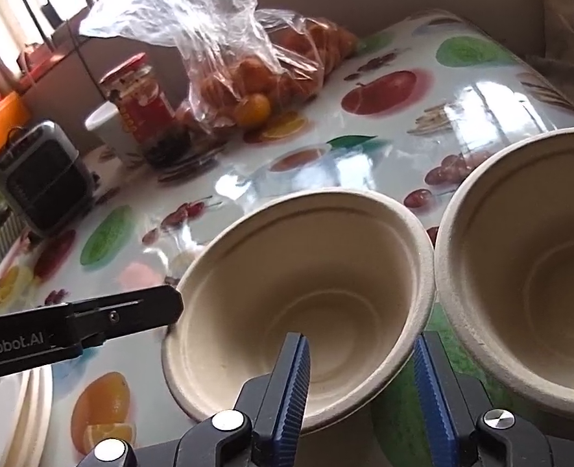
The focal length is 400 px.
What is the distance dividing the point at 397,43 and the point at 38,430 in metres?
0.551

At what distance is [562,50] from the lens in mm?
485

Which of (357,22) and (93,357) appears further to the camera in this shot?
(357,22)

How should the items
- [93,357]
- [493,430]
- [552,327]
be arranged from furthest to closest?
[93,357], [552,327], [493,430]

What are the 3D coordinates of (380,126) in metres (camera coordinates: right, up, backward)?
(0.079, 0.094, -0.332)

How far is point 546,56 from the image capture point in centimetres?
53.4

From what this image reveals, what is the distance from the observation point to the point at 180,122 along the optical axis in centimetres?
47.7

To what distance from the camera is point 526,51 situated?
1.794 feet

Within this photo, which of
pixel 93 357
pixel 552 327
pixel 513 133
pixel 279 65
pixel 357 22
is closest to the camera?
pixel 552 327

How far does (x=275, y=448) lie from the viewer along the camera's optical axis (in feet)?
0.240

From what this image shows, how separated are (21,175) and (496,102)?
542 mm

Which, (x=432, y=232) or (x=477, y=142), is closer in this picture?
(x=432, y=232)

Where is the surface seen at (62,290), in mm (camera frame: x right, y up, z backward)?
(-244, -58, -377)

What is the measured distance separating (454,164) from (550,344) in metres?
0.149

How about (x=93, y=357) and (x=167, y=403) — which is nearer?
(x=167, y=403)

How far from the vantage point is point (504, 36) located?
53.8 centimetres

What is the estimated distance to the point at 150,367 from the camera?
0.244 meters

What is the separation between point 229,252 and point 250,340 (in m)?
0.048

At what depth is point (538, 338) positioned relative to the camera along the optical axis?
0.471 ft

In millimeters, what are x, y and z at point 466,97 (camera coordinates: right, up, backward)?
(147, 117, -299)

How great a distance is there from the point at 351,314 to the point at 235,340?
0.062m

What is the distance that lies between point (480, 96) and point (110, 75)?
39.1 centimetres

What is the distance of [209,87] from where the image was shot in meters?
0.434
